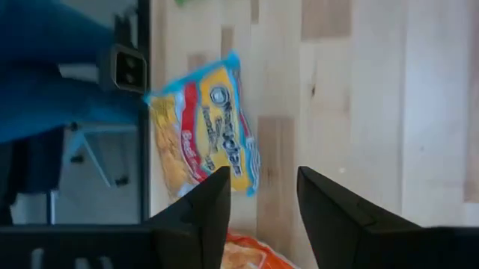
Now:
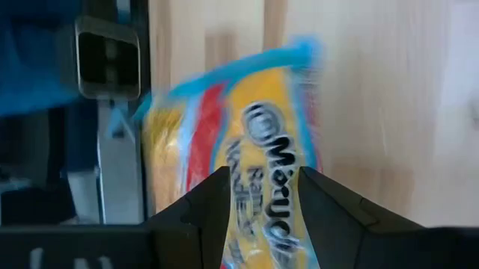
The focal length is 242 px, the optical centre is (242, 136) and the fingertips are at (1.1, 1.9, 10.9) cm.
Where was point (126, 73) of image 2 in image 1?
[138, 78]
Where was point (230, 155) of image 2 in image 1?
[204, 114]
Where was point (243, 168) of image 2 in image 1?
[212, 119]
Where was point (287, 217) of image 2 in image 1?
[232, 137]
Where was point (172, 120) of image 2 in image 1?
[169, 106]
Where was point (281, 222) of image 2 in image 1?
[230, 140]
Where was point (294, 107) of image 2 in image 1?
[233, 86]
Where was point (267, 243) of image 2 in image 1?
[224, 152]
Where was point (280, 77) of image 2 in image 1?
[224, 71]
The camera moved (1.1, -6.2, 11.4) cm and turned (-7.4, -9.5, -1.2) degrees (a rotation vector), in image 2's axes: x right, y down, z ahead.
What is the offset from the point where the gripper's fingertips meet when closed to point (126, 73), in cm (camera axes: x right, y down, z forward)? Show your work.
In image 1: (138, 78)
Lens distortion: small
Corrected for the turn = (138, 78) rotated by (7.4, 9.5, 1.2) degrees = (181, 46)
Shift in x = 181 - 126 = 55 px
Pixels from centre = 181 - 242 = -61 px
Depth = (focal length * move right - pixels from centre * move ahead) / shift = (242 * 1.1 - (-61) * 11.4) / 55 = (266.2 - (-695.4)) / 55 = 961.6 / 55 = 17.5 cm
Right of the camera = (x - centre x) * depth / focal length = (126 - 242) * 17.5 / 242 = -8.4 cm
Down from the camera = (y - centre y) * depth / focal length = (73 - 136) * 17.5 / 242 = -4.6 cm
From the fingertips = (right, down, depth) - fingertips = (-8.4, -4.6, 17.5) - (1.1, 1.9, 10.9) = (-9.5, -6.5, 6.6) cm
Between the fingers? no
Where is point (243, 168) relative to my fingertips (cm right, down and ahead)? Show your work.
In image 1: (212, 119)
Lens distortion: small
Corrected for the turn = (212, 119) rotated by (7.4, 9.5, 1.2) degrees = (253, 87)
Shift in y = 87 - 168 = -81 px
Pixels from centre = 87 - 136 = -49 px
Depth = (focal length * move down - pixels from centre * move ahead) / shift = (242 * (-6.2) - (-49) * 11.4) / (-81) = (-1500.4 - (-558.6)) / (-81) = -941.8 / (-81) = 11.6 cm
Right of the camera = (x - centre x) * depth / focal length = (243 - 242) * 11.6 / 242 = 0.0 cm
Down from the camera = (y - centre y) * depth / focal length = (168 - 136) * 11.6 / 242 = 1.5 cm
From the fingertips = (right, down, depth) - fingertips = (0.0, 1.5, 11.6) - (1.1, 1.9, 10.9) = (-1.1, -0.4, 0.7) cm
Between the fingers? maybe
